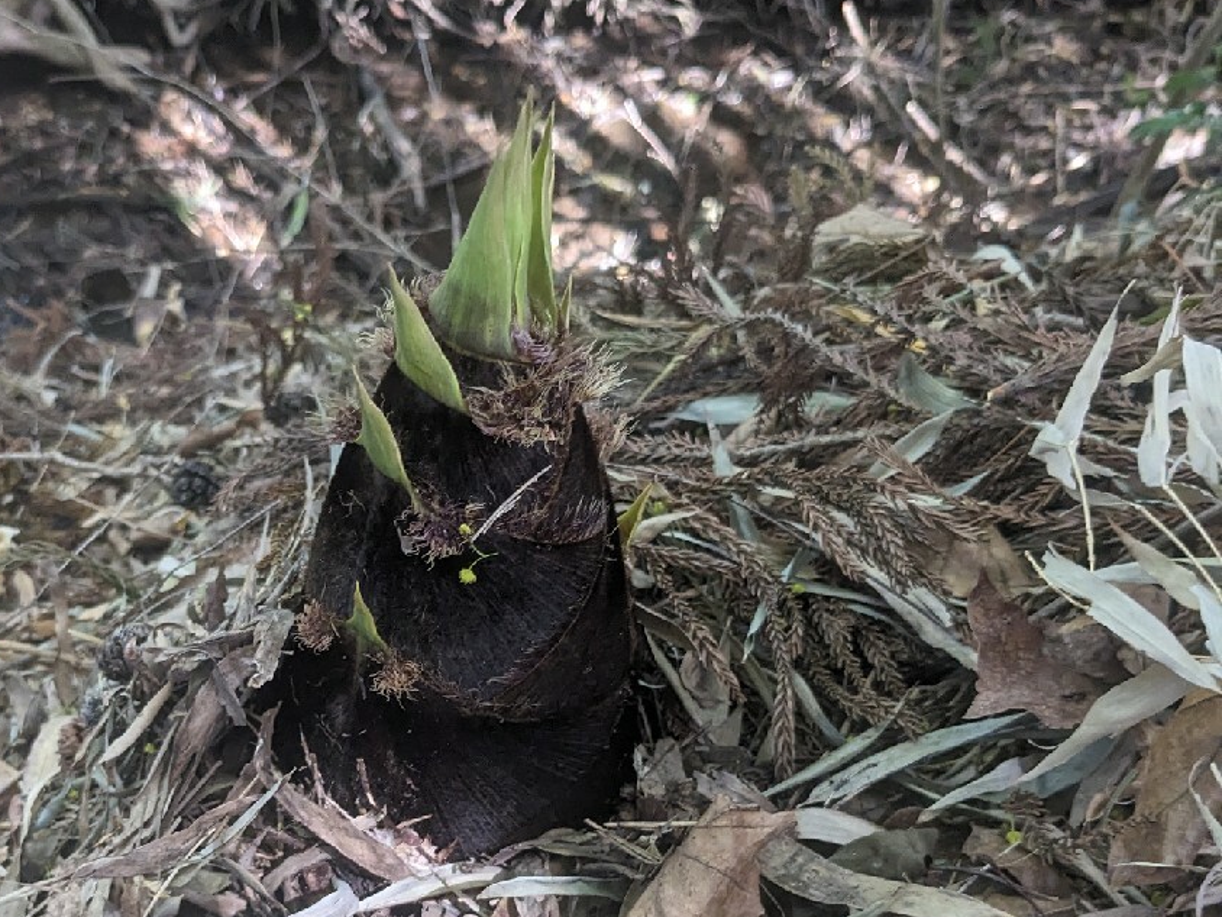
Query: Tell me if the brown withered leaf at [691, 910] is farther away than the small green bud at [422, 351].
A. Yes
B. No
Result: A
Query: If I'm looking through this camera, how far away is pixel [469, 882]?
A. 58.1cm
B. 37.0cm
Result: A
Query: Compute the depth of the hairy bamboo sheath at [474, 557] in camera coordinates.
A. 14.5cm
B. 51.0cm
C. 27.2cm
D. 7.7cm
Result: B
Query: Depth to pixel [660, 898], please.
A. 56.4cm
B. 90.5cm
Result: A
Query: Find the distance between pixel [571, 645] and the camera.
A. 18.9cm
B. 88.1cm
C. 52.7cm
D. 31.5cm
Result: C
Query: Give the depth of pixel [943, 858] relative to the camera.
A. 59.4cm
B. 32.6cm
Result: A
